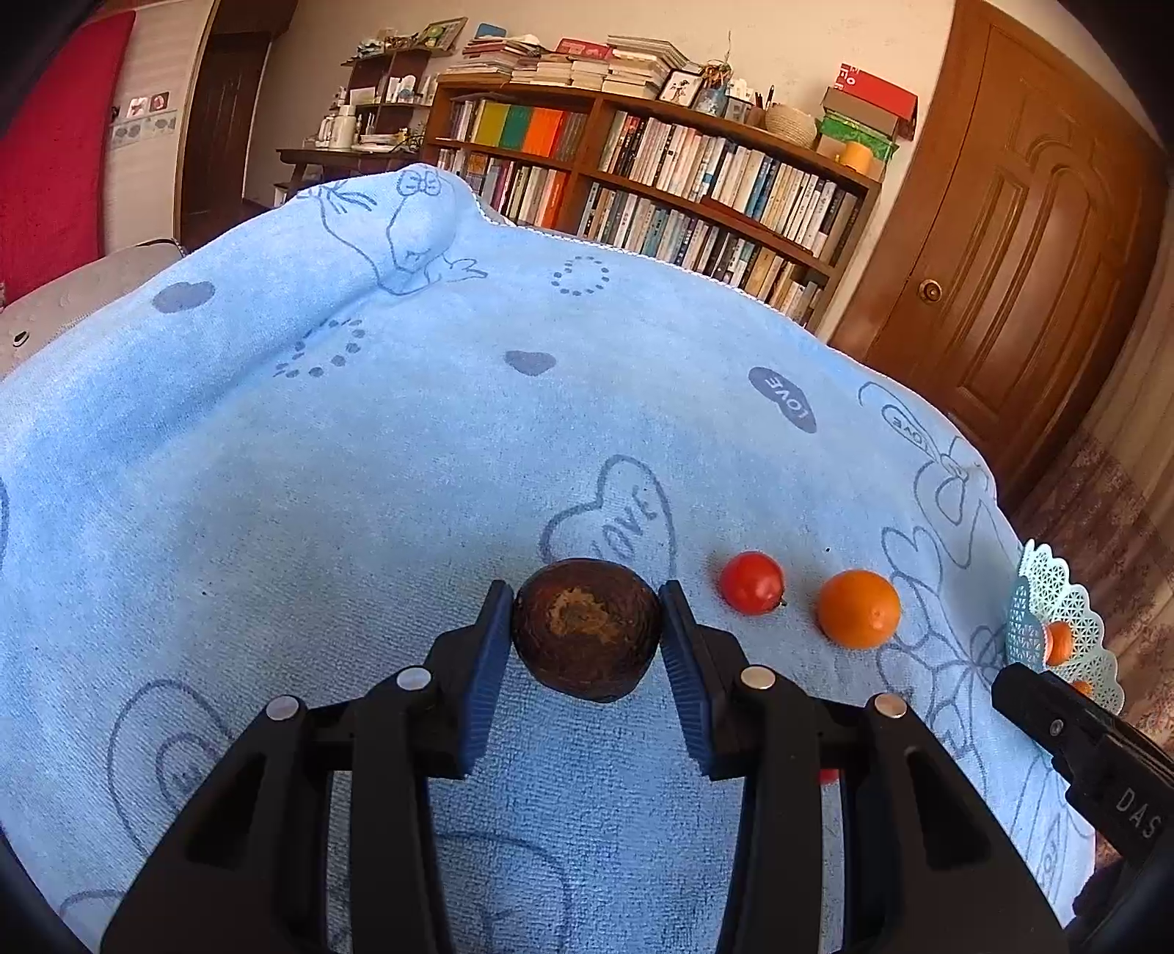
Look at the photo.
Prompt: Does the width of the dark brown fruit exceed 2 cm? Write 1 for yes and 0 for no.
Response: 1

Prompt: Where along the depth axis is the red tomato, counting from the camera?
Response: About 16.7 cm.

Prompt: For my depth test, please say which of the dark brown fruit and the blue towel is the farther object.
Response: The blue towel lies farther out.

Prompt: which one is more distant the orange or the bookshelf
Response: The bookshelf, I'd say.

